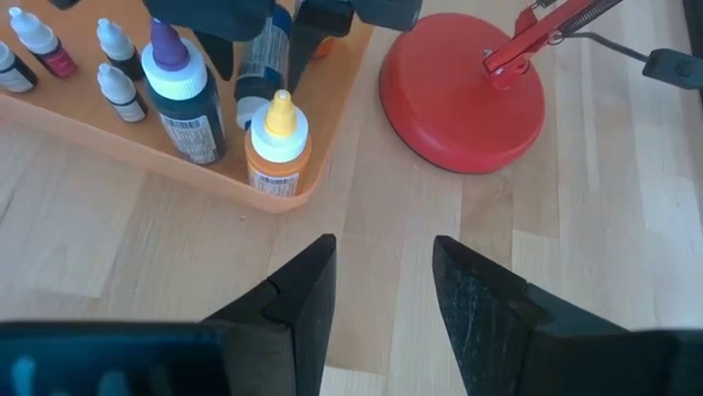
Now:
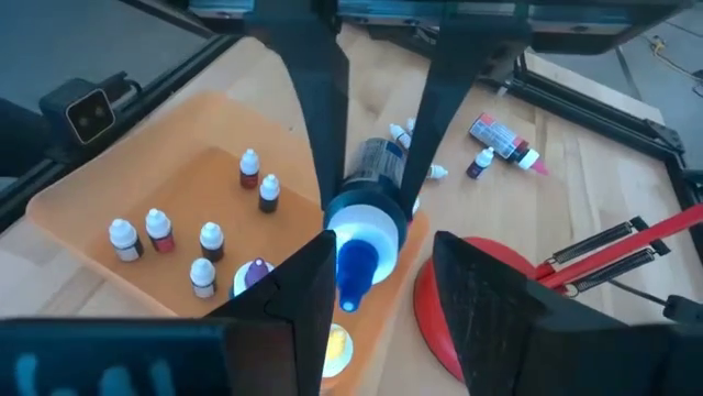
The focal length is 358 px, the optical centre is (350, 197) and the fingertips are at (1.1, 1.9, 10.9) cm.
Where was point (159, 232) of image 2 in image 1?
[41, 44]
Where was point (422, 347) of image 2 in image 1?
[393, 136]
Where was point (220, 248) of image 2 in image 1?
[133, 55]
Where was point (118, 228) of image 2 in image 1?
out of view
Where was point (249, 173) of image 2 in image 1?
out of view
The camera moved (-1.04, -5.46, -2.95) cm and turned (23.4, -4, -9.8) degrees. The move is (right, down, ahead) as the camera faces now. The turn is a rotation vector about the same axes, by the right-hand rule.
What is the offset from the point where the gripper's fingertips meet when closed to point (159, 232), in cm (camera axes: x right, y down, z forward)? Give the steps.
Match in image 1: (41, 44)
Lens distortion: small
Without the rotation = (41, 44) rotated by (-23.4, 4, 9.8) degrees = (124, 161)
Shift in y = 161 - 232 = -71 px
Pixels from centre = 161 - 197 = -36 px
Depth = (focal length · move down - pixels from centre · move ahead) / shift = (358 · (-5.46) - (-36) · (-2.95)) / (-71) = (-1954.68 - 106.2) / (-71) = -2060.88 / (-71) = 29.0 cm
Right of the camera = (x - centre x) · depth / focal length = (159 - 350) · 29.0 / 358 = -15.5 cm
Down from the camera = (y - centre y) · depth / focal length = (232 - 197) · 29.0 / 358 = 2.8 cm
From the fingertips = (right, down, depth) - fingertips = (-15.5, 2.8, 29.0) - (1.1, 1.9, 10.9) = (-16.6, 0.9, 18.1) cm
Between the fingers? no
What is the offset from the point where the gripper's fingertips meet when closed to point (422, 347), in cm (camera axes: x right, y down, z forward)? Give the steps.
Match in image 1: (393, 136)
Lens distortion: small
Without the rotation = (393, 136) rotated by (-23.4, 4, 9.8) degrees = (417, 295)
Shift in y = 295 - 347 = -52 px
Pixels from centre = 295 - 197 = 98 px
Depth = (focal length · move down - pixels from centre · move ahead) / shift = (358 · (-5.46) - 98 · (-2.95)) / (-52) = (-1954.68 - (-289.1)) / (-52) = -1665.58 / (-52) = 32.0 cm
Right of the camera ≈ 6.5 cm
Down from the camera ≈ 13.5 cm
From the fingertips = (right, down, depth) - fingertips = (6.5, 13.5, 32.0) - (1.1, 1.9, 10.9) = (5.4, 11.6, 21.1) cm
Between the fingers? no
